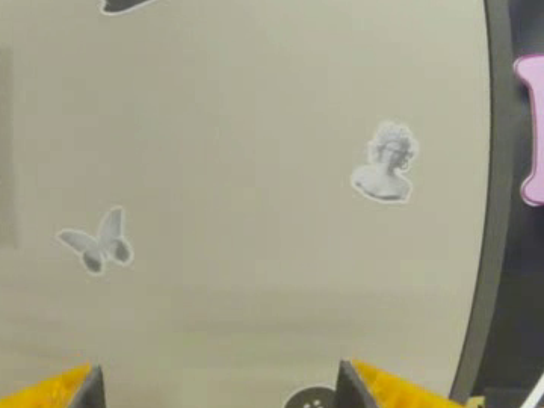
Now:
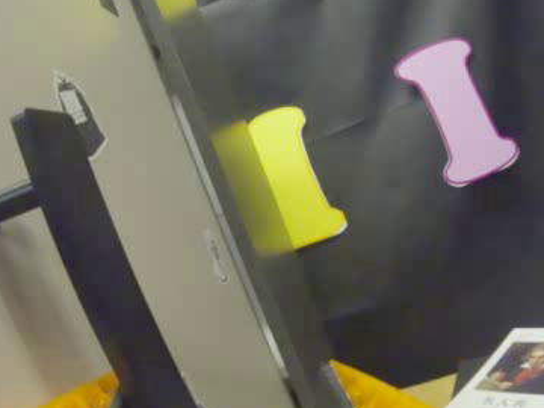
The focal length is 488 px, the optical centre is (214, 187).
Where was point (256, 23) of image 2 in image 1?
out of view
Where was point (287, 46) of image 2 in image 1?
hidden
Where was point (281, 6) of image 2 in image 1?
out of view
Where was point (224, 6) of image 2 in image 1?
out of view
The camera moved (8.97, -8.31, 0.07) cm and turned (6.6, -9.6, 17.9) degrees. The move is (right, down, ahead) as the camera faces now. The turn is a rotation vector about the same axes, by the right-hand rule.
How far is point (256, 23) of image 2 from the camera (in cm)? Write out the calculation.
Match in image 1: out of view, so can't triangulate
Estimated depth ≈ 83.5 cm
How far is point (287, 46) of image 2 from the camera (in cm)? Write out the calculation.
Match in image 1: hidden, so can't triangulate
Estimated depth ≈ 81.6 cm
